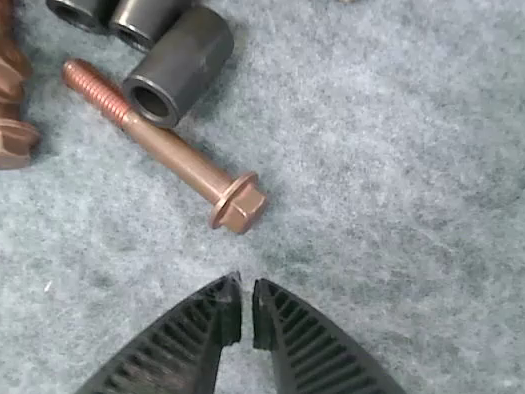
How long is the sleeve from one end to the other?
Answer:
3.6 cm.
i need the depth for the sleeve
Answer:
12.4 cm.
